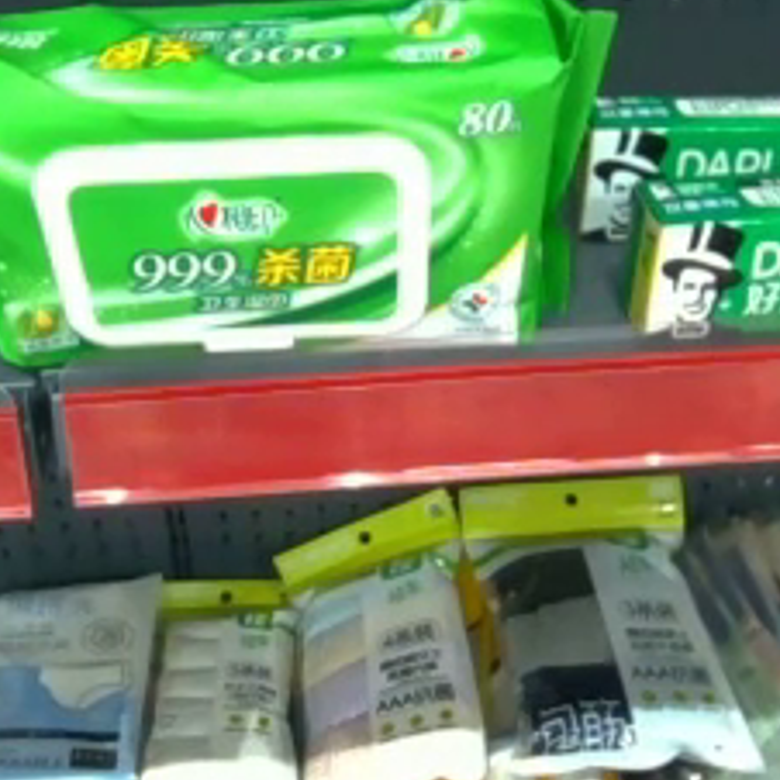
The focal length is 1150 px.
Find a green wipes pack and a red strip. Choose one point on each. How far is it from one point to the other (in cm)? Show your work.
Green wipes pack: at (264, 177), depth ≈ 32.5 cm
Red strip: at (660, 408), depth ≈ 40.0 cm
Offset in the image plane ≈ 14.7 cm
Depth offset = 40.0 - 32.5 = 7.5 cm
Straight-line distance = √(offset in the image plane² + depth offset²) = √(14.7² + 7.5²) = 16.5 cm
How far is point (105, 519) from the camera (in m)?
0.809
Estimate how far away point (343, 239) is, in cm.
34.0
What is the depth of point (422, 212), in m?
0.336
